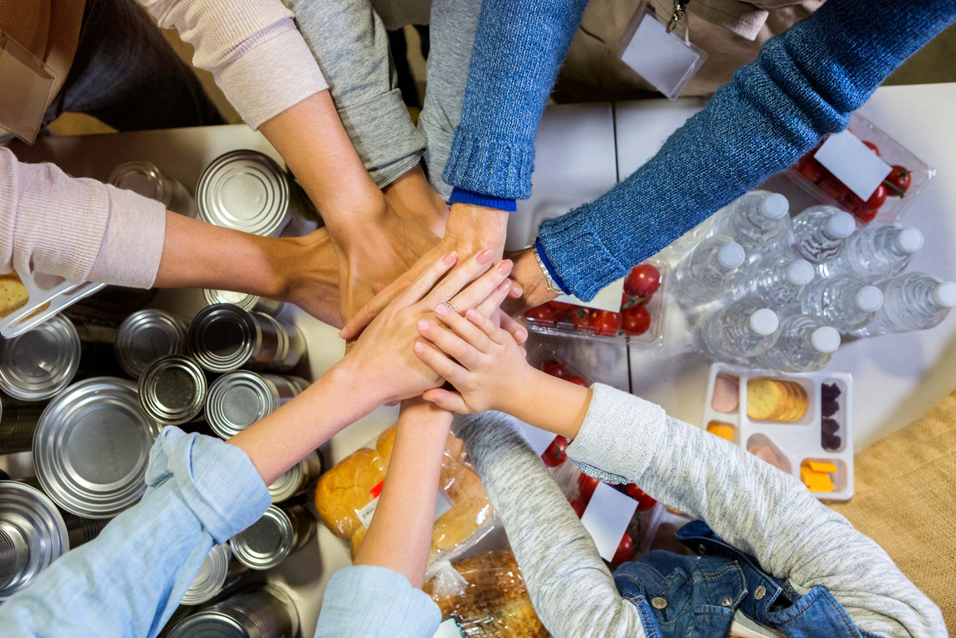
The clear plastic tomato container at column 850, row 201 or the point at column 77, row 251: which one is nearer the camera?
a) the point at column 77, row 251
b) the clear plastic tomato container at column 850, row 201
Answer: a
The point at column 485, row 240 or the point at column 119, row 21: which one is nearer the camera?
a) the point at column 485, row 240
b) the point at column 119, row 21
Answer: a
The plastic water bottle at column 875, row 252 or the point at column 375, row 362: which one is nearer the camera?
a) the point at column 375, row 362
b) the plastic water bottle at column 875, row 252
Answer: a
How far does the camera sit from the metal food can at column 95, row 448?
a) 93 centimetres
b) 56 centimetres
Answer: b
